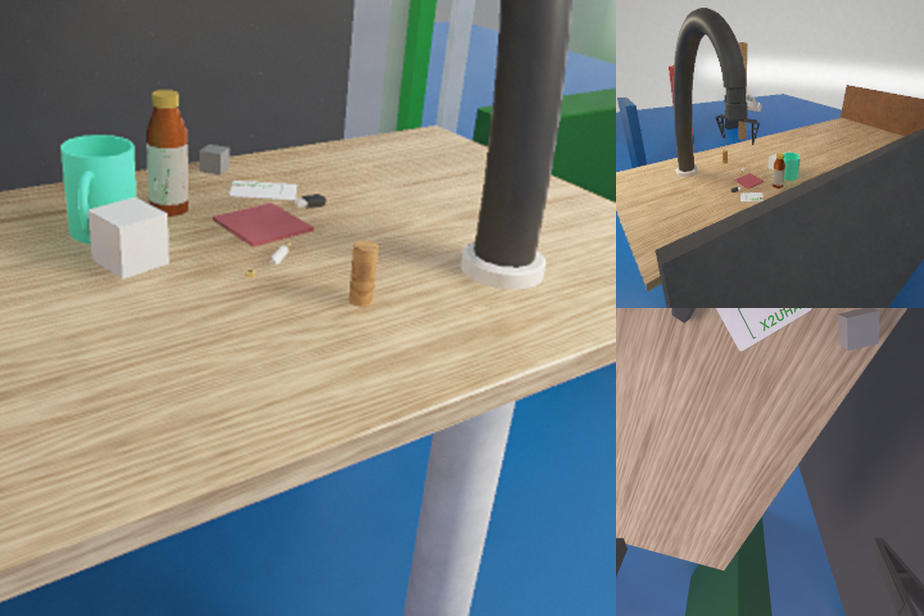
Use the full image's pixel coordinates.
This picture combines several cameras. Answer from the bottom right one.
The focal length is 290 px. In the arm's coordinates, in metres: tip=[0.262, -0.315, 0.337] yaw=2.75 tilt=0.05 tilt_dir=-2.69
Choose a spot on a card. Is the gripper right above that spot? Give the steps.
Card: pixel (757, 319)
Spot straight below the gripper: (741, 370)
Offset right in the picture: about 0.018 m
Offset up in the picture: about 0.053 m
Picture right, in the arm's axes = (cos(yaw), sin(yaw)) = (cos(2.75), sin(2.75)) = (-0.924, 0.382)
Picture up, in the arm's axes = (-sin(yaw), cos(yaw)) = (-0.382, -0.924)
Move = offset right * picture right + offset up * picture up = 0.018 * (-0.924, 0.382) + 0.053 * (-0.382, -0.924) = (-0.037, -0.042) m
Goal = tip + move = (0.262, -0.315) + (-0.037, -0.042) = (0.225, -0.357) m
Length of the move = sqrt((-0.037)^2 + (-0.042)^2) = 0.056 m
Lined up (within 0.02 m)? 0.056 >= 0.02, so no
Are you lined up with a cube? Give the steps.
Cube: pixel (858, 328)
Spot straight below the gripper: (741, 370)
Offset right in the picture: about 0.113 m
Offset up in the picture: about 0.048 m
Picture right, in the arm's axes = (cos(yaw), sin(yaw)) = (cos(2.75), sin(2.75)) = (-0.924, 0.382)
Picture up, in the arm's axes = (-sin(yaw), cos(yaw)) = (-0.382, -0.924)
Move = offset right * picture right + offset up * picture up = 0.113 * (-0.924, 0.382) + 0.048 * (-0.382, -0.924) = (-0.123, -0.001) m
Goal = tip + move = (0.262, -0.315) + (-0.123, -0.001) = (0.139, -0.316) m
Length of the move = sqrt((-0.123)^2 + (-0.001)^2) = 0.123 m
Lined up (within 0.02 m)? 0.123 >= 0.02, so no
